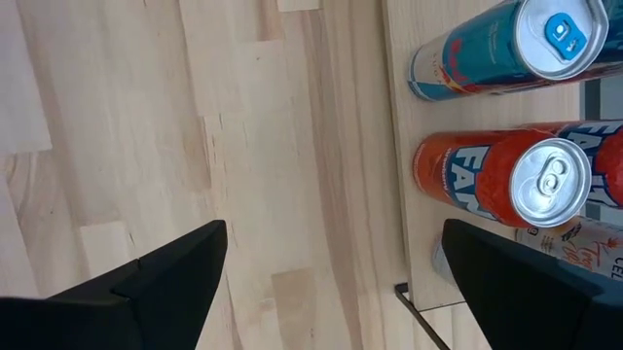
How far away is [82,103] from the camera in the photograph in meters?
0.298

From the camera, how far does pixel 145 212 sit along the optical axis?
0.319 meters

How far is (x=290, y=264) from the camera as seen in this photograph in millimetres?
348

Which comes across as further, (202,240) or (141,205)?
(141,205)

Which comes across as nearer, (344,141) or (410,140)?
(410,140)

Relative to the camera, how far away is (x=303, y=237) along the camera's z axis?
346mm

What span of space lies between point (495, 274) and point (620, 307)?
0.027m

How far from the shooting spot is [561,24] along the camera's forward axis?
0.163m

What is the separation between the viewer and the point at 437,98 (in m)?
0.274

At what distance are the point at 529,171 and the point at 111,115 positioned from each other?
34.6cm

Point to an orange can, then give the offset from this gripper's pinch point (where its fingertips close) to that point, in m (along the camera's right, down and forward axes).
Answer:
[506, 185], offset (0.108, -0.013, 0.078)

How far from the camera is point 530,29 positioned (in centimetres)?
16.2

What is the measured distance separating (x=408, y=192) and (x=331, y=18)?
0.191m

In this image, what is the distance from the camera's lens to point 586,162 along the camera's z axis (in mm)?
188

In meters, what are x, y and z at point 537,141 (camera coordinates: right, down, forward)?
(0.135, -0.021, 0.184)

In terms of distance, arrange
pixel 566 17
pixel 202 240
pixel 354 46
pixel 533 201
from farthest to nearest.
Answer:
1. pixel 354 46
2. pixel 533 201
3. pixel 566 17
4. pixel 202 240

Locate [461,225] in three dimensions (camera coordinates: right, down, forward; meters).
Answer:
(0.048, 0.015, 0.099)

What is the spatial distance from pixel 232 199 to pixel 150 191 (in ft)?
0.266

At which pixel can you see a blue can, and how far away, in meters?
(506,49), 0.167 meters
